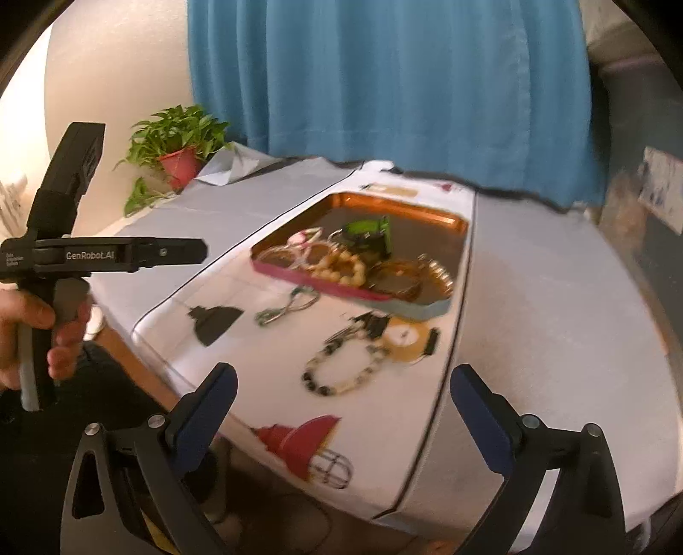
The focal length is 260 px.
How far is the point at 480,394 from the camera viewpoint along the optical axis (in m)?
0.078

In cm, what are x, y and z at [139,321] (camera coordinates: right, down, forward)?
(-25.0, 4.0, 25.2)

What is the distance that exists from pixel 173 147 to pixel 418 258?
811mm

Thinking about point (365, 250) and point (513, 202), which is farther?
point (513, 202)

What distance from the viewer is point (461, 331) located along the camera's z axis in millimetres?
225

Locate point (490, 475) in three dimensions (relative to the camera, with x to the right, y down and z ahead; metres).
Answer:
(0.099, 0.124, 0.121)

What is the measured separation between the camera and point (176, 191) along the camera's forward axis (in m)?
0.711

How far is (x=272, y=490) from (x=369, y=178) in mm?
833

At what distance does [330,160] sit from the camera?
28.38 inches

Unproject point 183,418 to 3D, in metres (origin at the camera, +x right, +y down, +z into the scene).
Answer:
(-0.050, 0.041, 0.064)

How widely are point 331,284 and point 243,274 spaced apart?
12.5 centimetres

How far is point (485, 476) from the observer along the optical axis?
121 millimetres

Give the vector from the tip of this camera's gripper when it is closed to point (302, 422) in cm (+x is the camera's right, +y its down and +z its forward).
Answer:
(-3.0, 5.8, 3.8)

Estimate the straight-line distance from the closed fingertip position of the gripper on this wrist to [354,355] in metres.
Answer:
0.086

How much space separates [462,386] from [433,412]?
91 millimetres

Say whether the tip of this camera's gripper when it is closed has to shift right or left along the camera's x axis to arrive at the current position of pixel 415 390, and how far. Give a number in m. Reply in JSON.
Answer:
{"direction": "right", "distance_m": 0.055}

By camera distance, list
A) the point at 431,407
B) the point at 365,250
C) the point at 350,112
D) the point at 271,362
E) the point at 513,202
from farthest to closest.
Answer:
the point at 350,112 > the point at 513,202 > the point at 365,250 > the point at 271,362 > the point at 431,407

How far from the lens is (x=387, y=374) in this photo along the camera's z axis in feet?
0.645

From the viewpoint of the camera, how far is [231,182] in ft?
2.298

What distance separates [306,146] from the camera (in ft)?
2.451

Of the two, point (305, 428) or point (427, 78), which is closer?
point (305, 428)

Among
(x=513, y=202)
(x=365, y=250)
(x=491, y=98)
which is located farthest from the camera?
(x=513, y=202)

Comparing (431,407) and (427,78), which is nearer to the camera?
(431,407)

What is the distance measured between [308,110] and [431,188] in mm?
454

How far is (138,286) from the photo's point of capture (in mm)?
312

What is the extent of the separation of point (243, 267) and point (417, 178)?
511mm

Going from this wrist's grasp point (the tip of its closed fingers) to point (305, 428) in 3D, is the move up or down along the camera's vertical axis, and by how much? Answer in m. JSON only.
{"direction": "down", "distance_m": 0.061}
